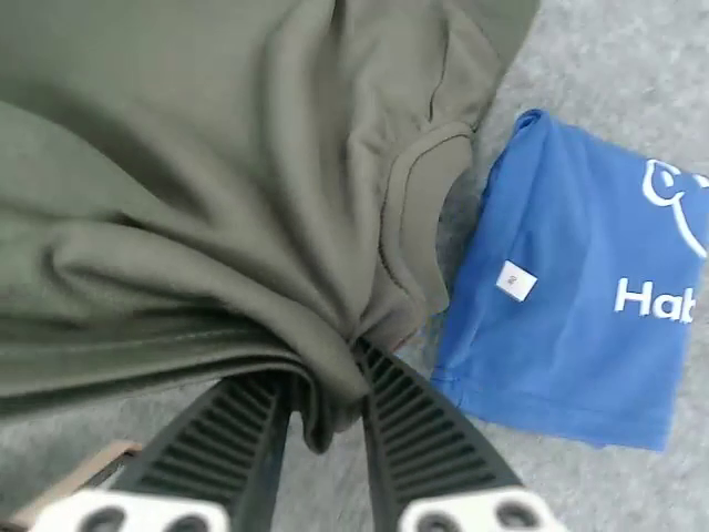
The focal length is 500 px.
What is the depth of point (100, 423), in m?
0.248
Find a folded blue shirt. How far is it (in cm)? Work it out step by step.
Position in the image: (577, 300)
Endpoints: (542, 432), (612, 145)
Apparent span = √((612 - 542)² + (432 - 145)²) = 295 px
Physical span ≈ 15.9 cm
Distance = focal length · physical span / apparent span = 500 · 15.9 / 295 = 26.9 cm
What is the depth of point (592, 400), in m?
0.272
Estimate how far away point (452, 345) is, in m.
0.252
